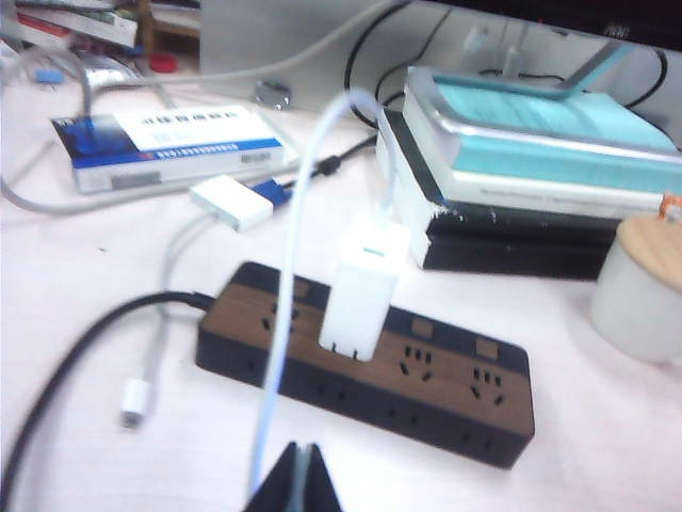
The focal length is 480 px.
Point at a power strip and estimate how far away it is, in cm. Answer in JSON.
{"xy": [441, 384], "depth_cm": 27.3}
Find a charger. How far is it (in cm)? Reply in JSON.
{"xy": [375, 245], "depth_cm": 25.0}
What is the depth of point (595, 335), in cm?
38.7
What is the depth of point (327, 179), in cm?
49.8
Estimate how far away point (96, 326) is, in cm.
29.1
